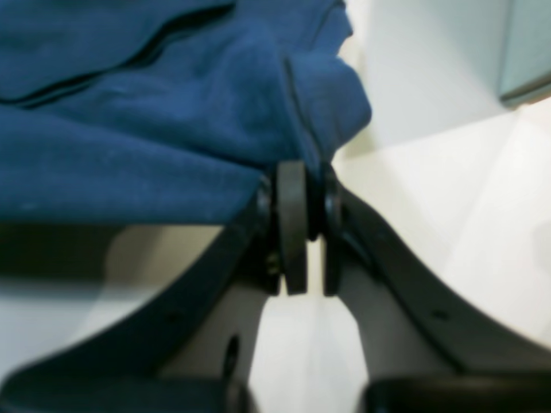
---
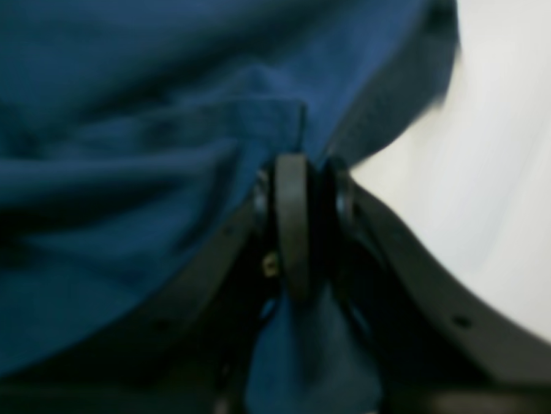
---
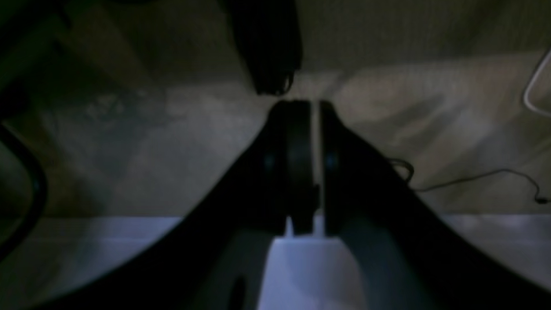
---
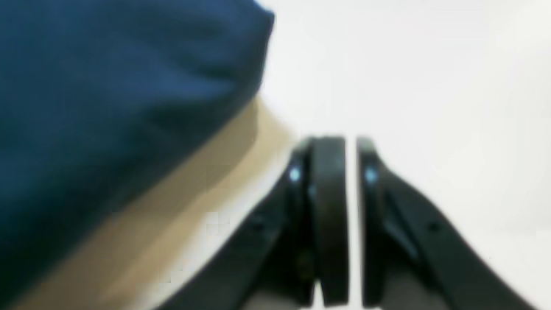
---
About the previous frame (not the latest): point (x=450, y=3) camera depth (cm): 54
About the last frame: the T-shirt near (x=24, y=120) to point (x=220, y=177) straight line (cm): 8
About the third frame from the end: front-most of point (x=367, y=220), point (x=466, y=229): point (x=367, y=220)
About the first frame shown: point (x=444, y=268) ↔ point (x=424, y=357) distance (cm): 21
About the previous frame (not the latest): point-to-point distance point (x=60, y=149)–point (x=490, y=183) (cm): 129
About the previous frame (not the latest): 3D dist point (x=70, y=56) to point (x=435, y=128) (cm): 87
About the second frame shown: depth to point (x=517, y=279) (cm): 19
